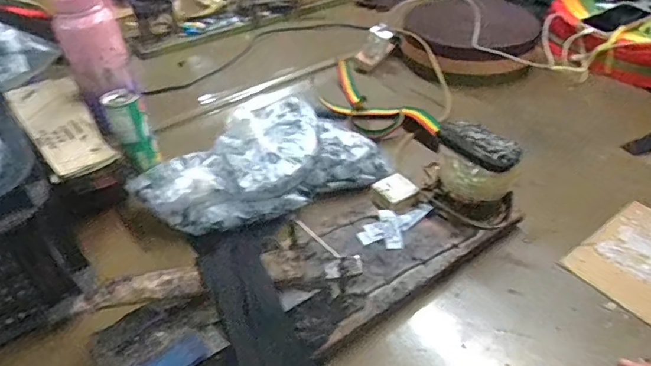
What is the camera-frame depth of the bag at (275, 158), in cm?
65.2
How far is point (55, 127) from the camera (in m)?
0.709
